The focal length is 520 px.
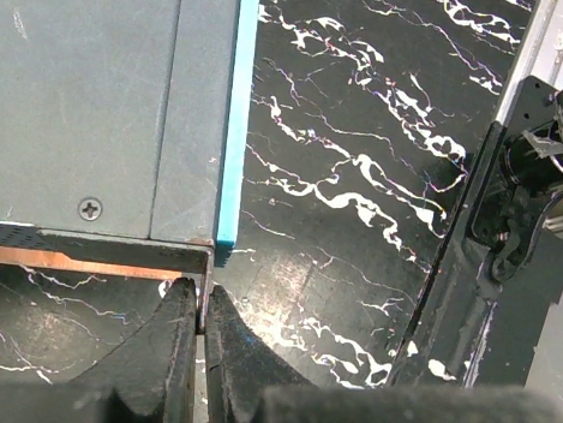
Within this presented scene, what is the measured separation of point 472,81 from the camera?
57.9cm

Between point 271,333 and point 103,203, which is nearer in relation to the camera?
point 103,203

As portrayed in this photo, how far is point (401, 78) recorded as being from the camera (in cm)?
55.1

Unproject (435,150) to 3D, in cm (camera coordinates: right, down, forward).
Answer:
(15.0, -6.0, 54.3)

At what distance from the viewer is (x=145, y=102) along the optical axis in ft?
0.404

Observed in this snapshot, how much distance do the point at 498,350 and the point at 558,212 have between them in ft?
0.532

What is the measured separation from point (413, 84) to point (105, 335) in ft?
1.273

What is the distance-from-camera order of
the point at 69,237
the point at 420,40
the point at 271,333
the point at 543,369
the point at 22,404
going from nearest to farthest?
the point at 22,404
the point at 69,237
the point at 271,333
the point at 543,369
the point at 420,40

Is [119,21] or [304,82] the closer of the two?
[119,21]

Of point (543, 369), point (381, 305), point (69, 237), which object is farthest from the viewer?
point (543, 369)

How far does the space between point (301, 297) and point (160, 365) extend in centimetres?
38.6

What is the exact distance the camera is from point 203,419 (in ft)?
0.391

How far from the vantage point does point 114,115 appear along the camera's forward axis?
0.397ft

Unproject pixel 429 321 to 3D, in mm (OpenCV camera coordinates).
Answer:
(133, 102, 497)

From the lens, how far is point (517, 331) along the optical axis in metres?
0.523

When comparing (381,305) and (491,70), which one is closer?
(381,305)

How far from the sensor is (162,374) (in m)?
0.078

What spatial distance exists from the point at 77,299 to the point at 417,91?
0.388 meters

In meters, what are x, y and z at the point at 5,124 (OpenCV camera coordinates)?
(-0.065, -0.021, 0.115)

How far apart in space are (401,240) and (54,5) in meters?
0.426

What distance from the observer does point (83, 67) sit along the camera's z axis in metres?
0.122

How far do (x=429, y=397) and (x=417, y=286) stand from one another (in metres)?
0.484

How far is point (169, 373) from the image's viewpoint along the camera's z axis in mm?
79
